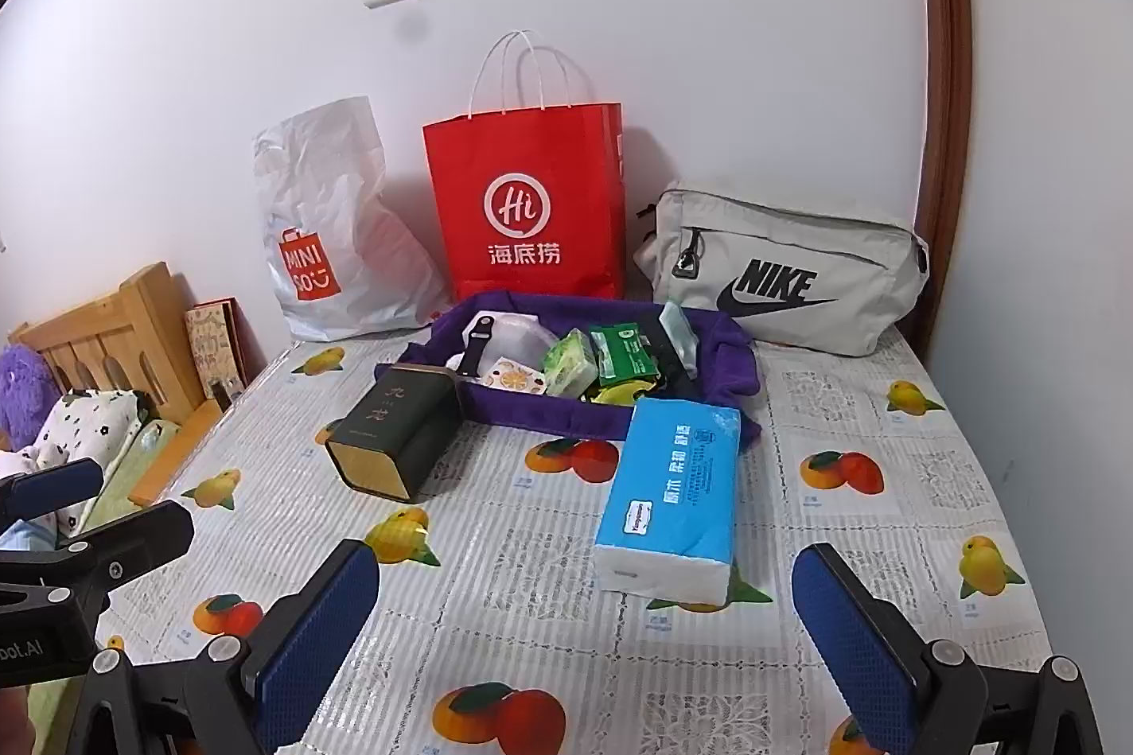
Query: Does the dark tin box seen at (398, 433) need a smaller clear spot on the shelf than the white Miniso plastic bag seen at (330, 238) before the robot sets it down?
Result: Yes
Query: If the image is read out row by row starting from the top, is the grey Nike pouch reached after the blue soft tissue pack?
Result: No
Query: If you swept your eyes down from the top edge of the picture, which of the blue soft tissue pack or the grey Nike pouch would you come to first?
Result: The grey Nike pouch
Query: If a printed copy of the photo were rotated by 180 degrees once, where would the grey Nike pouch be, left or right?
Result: Left
